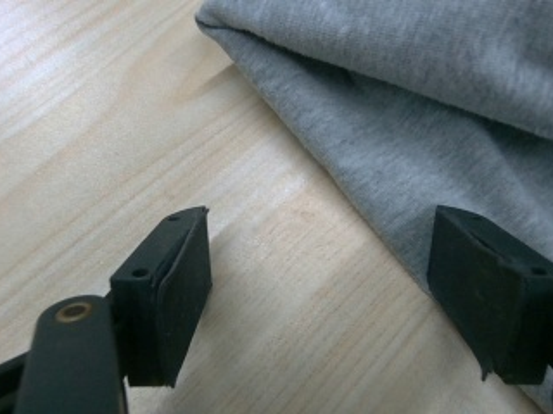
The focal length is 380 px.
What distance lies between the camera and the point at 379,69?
109mm

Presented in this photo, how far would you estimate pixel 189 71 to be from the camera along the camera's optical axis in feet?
0.452

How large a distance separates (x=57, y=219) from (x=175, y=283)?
0.223 ft

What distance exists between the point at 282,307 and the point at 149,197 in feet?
0.177

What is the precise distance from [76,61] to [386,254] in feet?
0.426

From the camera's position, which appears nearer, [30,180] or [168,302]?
[168,302]

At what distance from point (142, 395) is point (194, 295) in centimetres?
2.8

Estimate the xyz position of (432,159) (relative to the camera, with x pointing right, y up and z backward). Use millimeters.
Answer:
(42, 13, -99)

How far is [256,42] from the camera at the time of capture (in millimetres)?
112

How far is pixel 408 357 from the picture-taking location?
10.0cm

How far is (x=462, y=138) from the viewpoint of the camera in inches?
3.82

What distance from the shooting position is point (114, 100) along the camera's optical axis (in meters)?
0.134

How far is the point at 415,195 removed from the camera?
95mm

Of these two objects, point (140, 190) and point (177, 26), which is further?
point (177, 26)

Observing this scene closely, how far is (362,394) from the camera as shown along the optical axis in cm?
9.7

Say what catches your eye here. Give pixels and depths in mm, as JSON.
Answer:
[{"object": "grey garment", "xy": [481, 104], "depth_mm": 102}]

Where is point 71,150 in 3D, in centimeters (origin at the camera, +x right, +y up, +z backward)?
(-6.8, 1.9, -12.7)

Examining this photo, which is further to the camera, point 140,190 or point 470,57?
point 140,190
